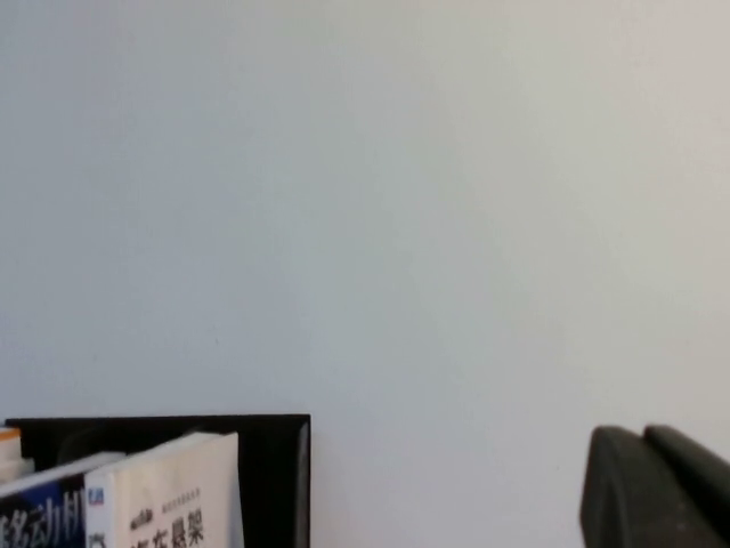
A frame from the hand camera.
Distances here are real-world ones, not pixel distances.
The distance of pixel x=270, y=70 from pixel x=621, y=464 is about 0.438m.
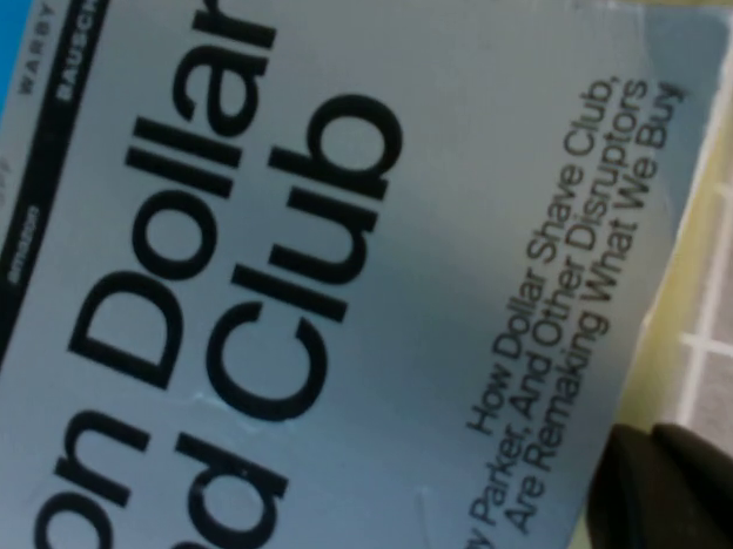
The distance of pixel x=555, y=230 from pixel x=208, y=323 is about 0.069m.
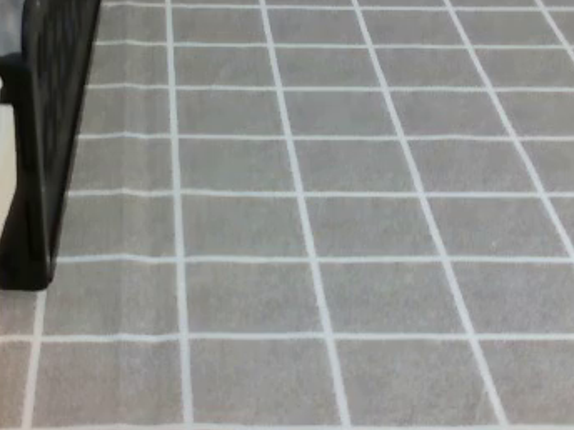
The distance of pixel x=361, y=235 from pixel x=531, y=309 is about 0.067m.
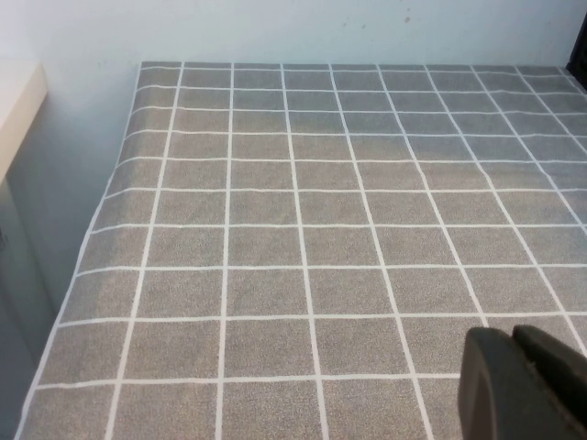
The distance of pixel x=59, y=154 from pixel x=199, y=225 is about 0.308m.
